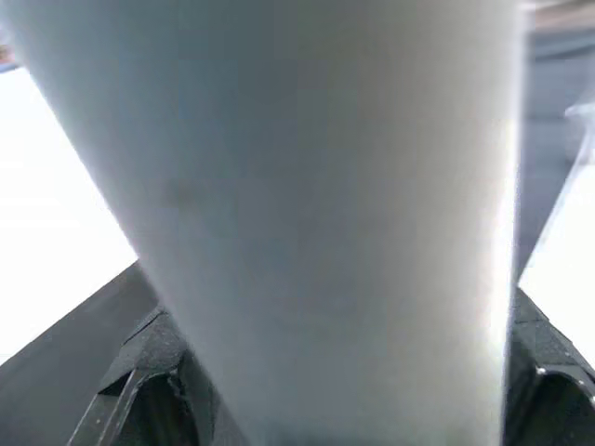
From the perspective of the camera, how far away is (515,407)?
0.207ft

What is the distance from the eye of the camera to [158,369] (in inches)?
2.39

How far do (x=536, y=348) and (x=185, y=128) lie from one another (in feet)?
0.21

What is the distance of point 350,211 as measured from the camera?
0.148 ft

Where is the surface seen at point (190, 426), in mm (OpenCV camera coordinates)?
(-18, 37, 66)

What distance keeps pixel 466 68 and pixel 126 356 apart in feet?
0.22

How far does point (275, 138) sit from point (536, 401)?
60mm

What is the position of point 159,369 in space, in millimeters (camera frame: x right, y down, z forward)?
(-22, 25, 61)

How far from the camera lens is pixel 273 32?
0.04 m

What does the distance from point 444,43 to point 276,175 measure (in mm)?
24

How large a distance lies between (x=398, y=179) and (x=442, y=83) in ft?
0.04

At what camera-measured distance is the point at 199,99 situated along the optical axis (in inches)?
1.70

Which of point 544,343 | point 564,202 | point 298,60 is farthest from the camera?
point 564,202

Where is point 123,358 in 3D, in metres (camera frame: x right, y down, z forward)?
(-0.030, 0.025, 0.066)

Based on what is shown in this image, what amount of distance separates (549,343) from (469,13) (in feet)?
0.18

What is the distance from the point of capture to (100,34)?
4.3cm

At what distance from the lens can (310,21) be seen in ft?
0.12

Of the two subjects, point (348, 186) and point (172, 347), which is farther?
point (172, 347)

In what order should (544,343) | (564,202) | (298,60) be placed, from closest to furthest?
(298,60), (544,343), (564,202)

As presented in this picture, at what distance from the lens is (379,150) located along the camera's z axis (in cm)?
4.3

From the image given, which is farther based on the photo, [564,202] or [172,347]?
[564,202]

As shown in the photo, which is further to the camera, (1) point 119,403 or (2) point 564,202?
(2) point 564,202

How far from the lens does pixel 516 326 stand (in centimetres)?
6.5
